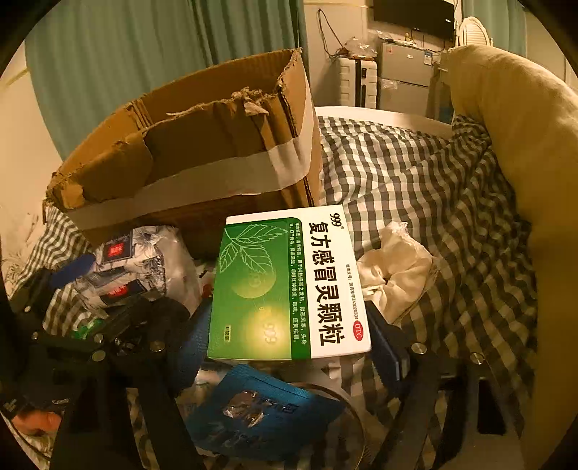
Along the camera's viewing axis, pixel x=461, y=317 is one hundred twenty-five millimetres out.
The distance from the camera to pixel x=373, y=133 is two hundred ninety-eight millimetres.
Comparing pixel x=318, y=78 with pixel x=244, y=155, the nearer to the camera is pixel x=244, y=155.
From the viewpoint, pixel x=391, y=85 is farther than pixel x=190, y=125 by approximately one thousand fifty-seven millimetres.
The distance of pixel x=190, y=125 from pixel x=391, y=85 is about one thousand six hundred seventy-three millimetres.
Taking depth into account, pixel x=461, y=317 and pixel x=318, y=78 are two thousand fifty-two millimetres apart.
Measured from the camera, pixel x=207, y=165 is one hundred nineteen millimetres away.
